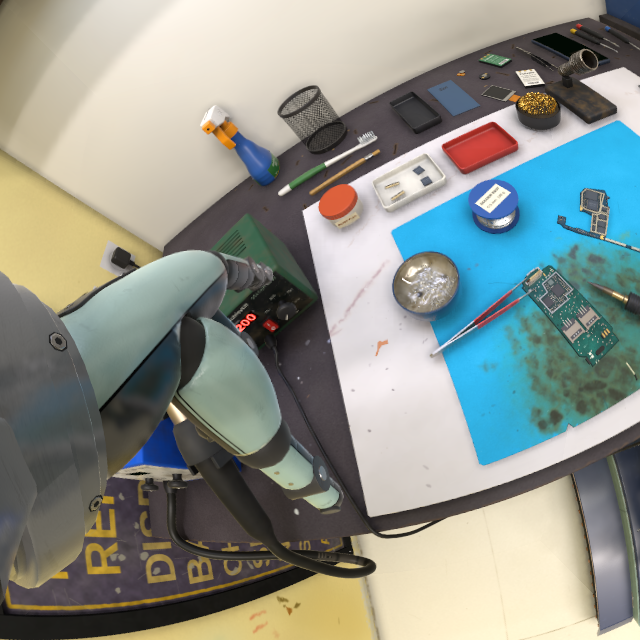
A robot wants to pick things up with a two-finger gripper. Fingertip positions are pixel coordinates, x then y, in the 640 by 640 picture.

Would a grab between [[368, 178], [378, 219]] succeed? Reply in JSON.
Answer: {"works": false, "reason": "slips"}

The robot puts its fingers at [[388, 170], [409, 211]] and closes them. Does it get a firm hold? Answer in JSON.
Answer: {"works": true}

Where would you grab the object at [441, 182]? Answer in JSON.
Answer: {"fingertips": [[404, 161], [424, 201]]}

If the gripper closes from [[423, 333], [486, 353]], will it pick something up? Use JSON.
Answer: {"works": false, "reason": "blocked"}

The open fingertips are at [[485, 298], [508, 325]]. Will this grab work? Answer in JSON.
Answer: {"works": true}

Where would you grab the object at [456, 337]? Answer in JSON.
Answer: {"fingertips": [[480, 302], [503, 329]]}

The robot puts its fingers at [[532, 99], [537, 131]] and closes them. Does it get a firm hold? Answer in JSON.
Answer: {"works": true}

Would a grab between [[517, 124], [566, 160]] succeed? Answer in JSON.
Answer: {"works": false, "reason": "slips"}

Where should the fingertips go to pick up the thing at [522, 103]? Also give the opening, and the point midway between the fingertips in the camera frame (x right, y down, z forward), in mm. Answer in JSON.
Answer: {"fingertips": [[508, 108], [568, 123]], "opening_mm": 87, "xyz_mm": [276, -260, 291]}

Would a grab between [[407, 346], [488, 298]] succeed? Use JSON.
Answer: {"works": false, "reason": "slips"}

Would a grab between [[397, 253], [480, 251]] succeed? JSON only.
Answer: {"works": false, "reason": "slips"}

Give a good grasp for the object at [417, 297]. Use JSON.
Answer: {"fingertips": [[392, 313], [468, 268]]}

